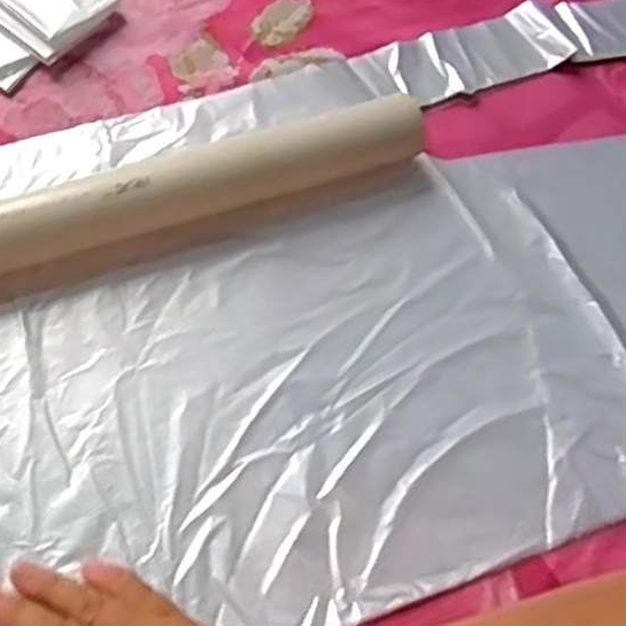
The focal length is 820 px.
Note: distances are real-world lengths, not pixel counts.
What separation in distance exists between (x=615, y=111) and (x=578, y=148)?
0.044 m

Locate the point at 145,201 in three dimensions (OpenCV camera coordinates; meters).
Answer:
(-0.091, -0.060, 0.438)

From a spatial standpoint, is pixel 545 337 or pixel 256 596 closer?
pixel 256 596

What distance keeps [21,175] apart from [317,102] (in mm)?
193

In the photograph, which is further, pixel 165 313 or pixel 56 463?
pixel 165 313

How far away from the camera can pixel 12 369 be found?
422 mm

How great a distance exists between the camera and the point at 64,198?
1.391ft

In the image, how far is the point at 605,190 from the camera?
52.0cm

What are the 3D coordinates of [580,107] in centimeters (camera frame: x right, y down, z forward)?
(16.9, -13.3, 54.6)

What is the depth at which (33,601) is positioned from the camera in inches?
14.82

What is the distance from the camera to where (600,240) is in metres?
0.504

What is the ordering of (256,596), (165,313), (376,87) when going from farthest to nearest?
(376,87) → (165,313) → (256,596)

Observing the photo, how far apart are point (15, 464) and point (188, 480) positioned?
0.086 metres

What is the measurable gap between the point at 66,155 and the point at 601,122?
1.109ft

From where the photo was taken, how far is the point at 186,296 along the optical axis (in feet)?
1.505

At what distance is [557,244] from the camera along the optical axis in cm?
50.1

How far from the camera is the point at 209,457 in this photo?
42.6 centimetres

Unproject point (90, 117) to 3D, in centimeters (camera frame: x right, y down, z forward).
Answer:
(-13.9, -12.1, 49.1)

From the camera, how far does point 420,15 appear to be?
1.863 ft

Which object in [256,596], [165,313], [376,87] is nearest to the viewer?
[256,596]

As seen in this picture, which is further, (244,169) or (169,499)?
(244,169)

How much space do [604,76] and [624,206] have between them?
101 mm

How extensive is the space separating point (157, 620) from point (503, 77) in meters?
0.388
